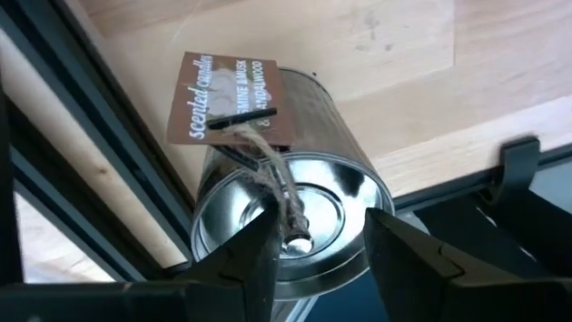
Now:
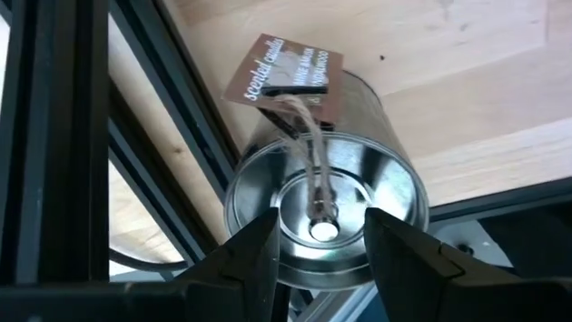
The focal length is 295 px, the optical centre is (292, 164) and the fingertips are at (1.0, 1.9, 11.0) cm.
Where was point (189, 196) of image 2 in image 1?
[119, 217]
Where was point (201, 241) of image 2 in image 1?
[136, 262]
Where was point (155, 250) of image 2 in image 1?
[82, 276]
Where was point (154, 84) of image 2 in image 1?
[67, 105]
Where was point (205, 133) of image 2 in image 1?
[134, 154]
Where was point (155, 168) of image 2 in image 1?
[73, 192]
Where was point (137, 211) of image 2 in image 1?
[54, 238]
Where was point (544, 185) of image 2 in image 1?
[451, 182]
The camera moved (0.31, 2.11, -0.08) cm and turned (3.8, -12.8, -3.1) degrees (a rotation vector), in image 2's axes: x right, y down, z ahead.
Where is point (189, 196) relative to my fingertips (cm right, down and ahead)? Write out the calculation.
Same point in image 1: (119, 217)
Lens distortion: small
Corrected for the turn = (119, 217) rotated by (-3.8, 12.8, 3.1) degrees = (194, 224)
Shift in y = 224 - 196 = 28 px
Pixels from centre = 224 - 164 = 60 px
Depth = (focal length * move down - pixels from centre * move ahead) / shift = (295 * 2.11 - 60 * (-0.08)) / 28 = (622.45 - (-4.8)) / 28 = 627.25 / 28 = 22.4 cm
Right of the camera = (x - centre x) * depth / focal length = (189 - 292) * 22.4 / 295 = -7.8 cm
Down from the camera = (y - centre y) * depth / focal length = (196 - 164) * 22.4 / 295 = 2.4 cm
Offset = (right, down, depth) - fingertips = (-7.8, 2.4, 22.4) - (1.0, 1.9, 11.0) = (-8.8, 0.5, 11.4) cm
Between the fingers? no
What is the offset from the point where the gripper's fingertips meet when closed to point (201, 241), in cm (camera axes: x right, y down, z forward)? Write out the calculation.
Same point in image 1: (136, 262)
Lens distortion: small
Corrected for the turn = (136, 262) rotated by (-3.8, 12.8, 3.1) degrees = (205, 268)
Shift in y = 268 - 241 = 27 px
Pixels from centre = 268 - 164 = 104 px
Depth = (focal length * move down - pixels from centre * move ahead) / shift = (295 * 2.11 - 104 * (-0.08)) / 27 = (622.45 - (-8.32)) / 27 = 630.77 / 27 = 23.4 cm
Right of the camera = (x - centre x) * depth / focal length = (201 - 292) * 23.4 / 295 = -7.2 cm
Down from the camera = (y - centre y) * depth / focal length = (241 - 164) * 23.4 / 295 = 6.1 cm
Offset = (right, down, depth) - fingertips = (-7.2, 6.1, 23.4) - (1.0, 1.9, 11.0) = (-8.2, 4.2, 12.4) cm
Between the fingers? no
